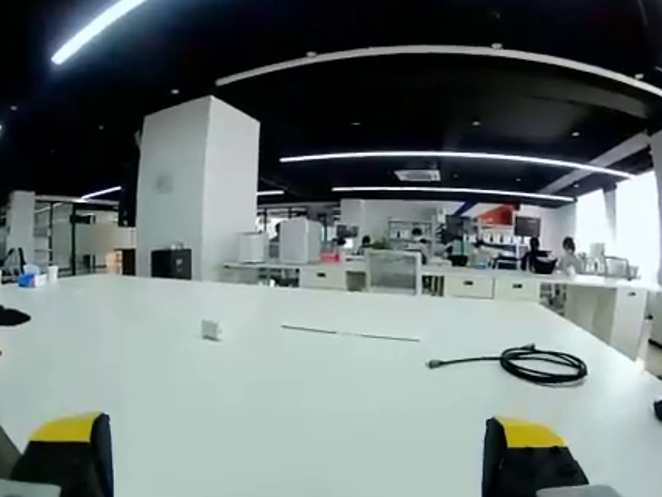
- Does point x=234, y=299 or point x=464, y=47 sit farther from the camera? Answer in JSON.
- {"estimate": "point x=464, y=47"}
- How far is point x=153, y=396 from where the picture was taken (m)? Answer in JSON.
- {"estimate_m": 0.316}
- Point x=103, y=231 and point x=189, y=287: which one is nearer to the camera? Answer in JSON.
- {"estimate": "point x=189, y=287"}
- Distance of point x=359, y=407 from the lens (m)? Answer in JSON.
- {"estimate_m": 0.335}
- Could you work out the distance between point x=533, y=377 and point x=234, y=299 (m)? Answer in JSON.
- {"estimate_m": 0.887}
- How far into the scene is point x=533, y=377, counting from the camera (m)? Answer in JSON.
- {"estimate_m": 0.378}
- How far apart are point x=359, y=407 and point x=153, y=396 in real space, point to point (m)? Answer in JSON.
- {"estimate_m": 0.242}
